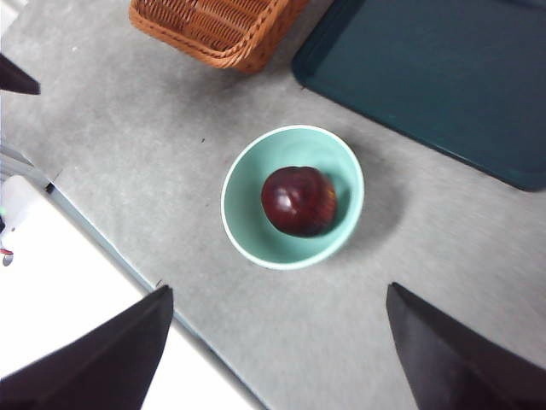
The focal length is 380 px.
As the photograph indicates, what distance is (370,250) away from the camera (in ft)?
1.058

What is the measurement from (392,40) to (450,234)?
19.7 centimetres

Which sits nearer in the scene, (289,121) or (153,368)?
(153,368)

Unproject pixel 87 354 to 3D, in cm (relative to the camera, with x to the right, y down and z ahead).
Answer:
(-4.0, 3.2, 8.1)

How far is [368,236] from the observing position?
1.073 ft

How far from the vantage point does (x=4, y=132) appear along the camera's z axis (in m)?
0.558

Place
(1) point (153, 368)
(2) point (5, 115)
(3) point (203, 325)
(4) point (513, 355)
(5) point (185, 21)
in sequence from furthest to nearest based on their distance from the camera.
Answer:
1. (2) point (5, 115)
2. (5) point (185, 21)
3. (3) point (203, 325)
4. (1) point (153, 368)
5. (4) point (513, 355)

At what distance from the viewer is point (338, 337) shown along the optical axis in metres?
0.311

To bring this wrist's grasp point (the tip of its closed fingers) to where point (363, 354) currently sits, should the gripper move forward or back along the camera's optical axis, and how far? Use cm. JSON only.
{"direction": "forward", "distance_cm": 17.8}

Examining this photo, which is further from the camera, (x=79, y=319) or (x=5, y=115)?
(x=5, y=115)

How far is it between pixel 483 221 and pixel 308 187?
138 mm

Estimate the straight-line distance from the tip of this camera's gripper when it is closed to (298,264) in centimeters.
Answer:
16.6

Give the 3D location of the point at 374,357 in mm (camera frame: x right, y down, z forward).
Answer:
(73, 118, 297)

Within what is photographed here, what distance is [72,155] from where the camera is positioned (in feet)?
1.612

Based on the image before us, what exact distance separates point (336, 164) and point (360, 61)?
0.400 ft

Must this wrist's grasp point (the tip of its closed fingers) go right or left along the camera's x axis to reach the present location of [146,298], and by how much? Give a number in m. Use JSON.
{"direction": "left", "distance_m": 0.039}

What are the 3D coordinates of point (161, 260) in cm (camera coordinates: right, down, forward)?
(-12.1, 5.8, 39.4)

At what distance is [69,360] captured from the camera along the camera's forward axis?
7.9 centimetres

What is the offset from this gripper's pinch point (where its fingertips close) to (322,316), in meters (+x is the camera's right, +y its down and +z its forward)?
(0.035, 0.064, 0.197)

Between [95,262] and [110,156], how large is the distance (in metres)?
0.128

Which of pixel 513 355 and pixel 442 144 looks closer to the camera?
pixel 513 355

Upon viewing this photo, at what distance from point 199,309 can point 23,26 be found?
59.0cm

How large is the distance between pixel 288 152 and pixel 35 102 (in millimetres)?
427

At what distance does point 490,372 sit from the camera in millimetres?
73

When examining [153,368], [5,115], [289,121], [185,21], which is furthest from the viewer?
[5,115]

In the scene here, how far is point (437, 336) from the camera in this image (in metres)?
0.089

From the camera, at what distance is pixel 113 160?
463 mm
